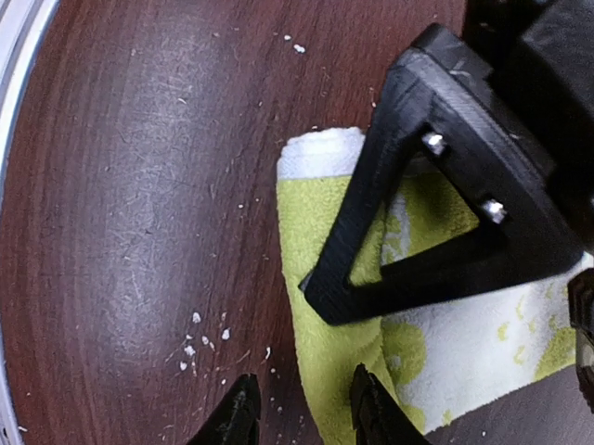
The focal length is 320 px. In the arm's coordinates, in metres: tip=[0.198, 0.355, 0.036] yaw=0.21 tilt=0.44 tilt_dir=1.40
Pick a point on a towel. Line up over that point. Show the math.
Towel: at (448, 357)
Where the gripper would land: (302, 378)
Error right in the picture ≈ 0.062 m
Error up in the picture ≈ -0.004 m
Picture right, in the arm's axes = (cos(yaw), sin(yaw)) = (cos(0.21), sin(0.21)) = (0.978, 0.208)
Picture up, in the arm's axes = (-sin(yaw), cos(yaw)) = (-0.208, 0.978)
Move = error right × picture right + error up × picture up = 0.062 × (0.978, 0.208) + (-0.004) × (-0.208, 0.978) = (0.061, 0.009) m
Goal = tip + move = (0.198, 0.355) + (0.061, 0.009) = (0.259, 0.364) m
Length of the move = √(0.061² + 0.009²) = 0.062 m
Lined up before moving (within 0.02 m)? 0.062 ≥ 0.02, so no
